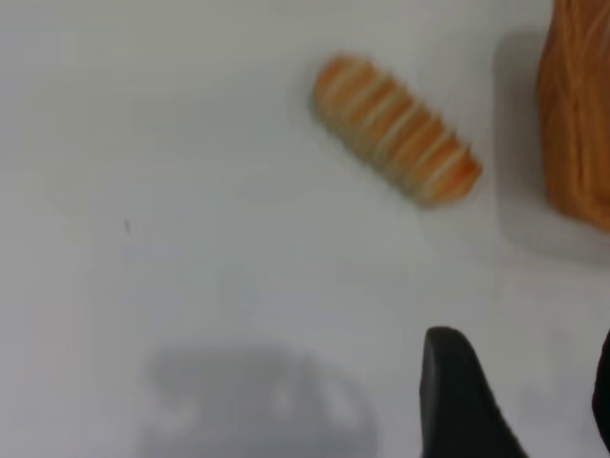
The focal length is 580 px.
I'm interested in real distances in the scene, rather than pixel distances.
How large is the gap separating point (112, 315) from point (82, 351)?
31 millimetres

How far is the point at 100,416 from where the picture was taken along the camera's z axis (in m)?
0.404

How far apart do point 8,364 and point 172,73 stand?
245 mm

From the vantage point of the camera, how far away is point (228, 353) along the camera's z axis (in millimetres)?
421

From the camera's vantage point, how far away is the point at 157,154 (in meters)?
0.448

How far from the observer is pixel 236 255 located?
437 mm

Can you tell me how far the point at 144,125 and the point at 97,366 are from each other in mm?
183

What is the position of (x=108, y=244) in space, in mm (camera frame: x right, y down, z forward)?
(-149, 6, 429)

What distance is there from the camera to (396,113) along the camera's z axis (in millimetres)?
433

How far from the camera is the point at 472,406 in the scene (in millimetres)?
93

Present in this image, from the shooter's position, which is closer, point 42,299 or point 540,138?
point 42,299

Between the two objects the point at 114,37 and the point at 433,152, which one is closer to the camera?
the point at 433,152

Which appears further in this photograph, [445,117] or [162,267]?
[445,117]

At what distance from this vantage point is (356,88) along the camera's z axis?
0.438 meters

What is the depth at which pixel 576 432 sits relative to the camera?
43.5cm

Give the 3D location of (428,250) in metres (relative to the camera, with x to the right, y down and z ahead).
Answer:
(0.091, 0.011, 0.452)

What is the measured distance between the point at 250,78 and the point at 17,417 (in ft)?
0.982

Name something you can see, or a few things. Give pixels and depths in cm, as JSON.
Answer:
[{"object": "bread", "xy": [396, 129], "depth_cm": 43.0}]
